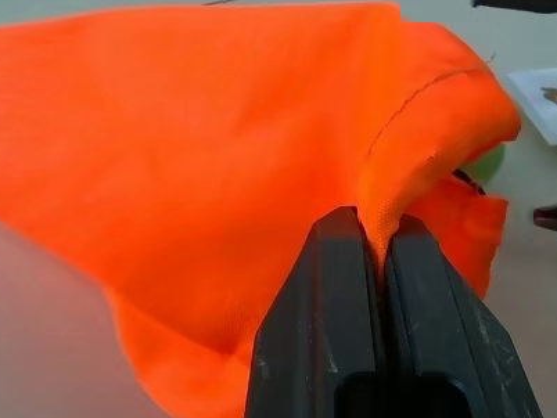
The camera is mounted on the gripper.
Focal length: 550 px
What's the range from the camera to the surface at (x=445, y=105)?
0.094 m
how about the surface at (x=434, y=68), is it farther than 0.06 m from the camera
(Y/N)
Y
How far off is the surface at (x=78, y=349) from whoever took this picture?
0.139 m
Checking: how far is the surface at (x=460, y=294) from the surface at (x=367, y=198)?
0.022 m
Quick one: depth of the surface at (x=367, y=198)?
0.085 m
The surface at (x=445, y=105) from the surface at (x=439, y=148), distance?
0.011 m
